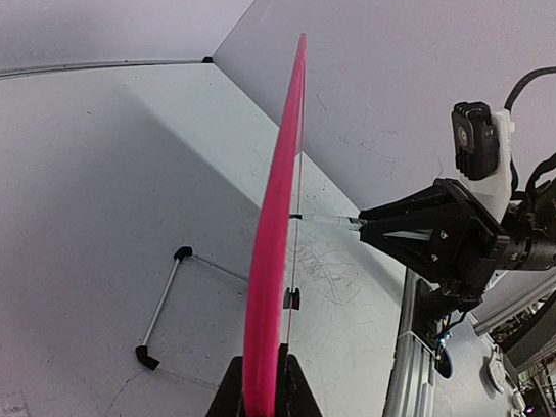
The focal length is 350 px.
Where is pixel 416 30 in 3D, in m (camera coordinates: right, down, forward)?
(0.318, -0.399, 0.675)

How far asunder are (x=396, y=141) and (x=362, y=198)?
0.166m

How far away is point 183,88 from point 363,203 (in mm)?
508

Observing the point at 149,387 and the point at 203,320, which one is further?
the point at 203,320

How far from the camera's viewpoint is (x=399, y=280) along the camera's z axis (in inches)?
29.16

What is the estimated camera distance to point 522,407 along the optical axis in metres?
0.719

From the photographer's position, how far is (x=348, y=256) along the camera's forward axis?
660 millimetres

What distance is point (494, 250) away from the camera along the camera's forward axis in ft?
0.726

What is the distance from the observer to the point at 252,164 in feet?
2.130

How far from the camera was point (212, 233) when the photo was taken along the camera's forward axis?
46.1 cm

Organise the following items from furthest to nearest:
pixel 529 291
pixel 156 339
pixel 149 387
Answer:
pixel 529 291 > pixel 156 339 > pixel 149 387

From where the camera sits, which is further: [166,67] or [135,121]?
[166,67]

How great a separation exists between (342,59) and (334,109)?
12.4 centimetres

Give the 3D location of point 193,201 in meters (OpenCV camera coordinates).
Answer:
(-0.118, -0.009, 0.476)

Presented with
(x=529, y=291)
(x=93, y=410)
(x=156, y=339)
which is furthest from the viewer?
(x=529, y=291)

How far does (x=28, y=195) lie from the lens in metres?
0.303

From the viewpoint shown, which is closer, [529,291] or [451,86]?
[451,86]

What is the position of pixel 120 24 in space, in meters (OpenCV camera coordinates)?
(-0.281, -0.327, 0.516)

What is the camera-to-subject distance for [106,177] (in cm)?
39.7

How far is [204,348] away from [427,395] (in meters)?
0.405

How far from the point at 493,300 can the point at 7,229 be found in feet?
3.457

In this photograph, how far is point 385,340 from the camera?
1.831ft

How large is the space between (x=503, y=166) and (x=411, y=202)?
0.266ft
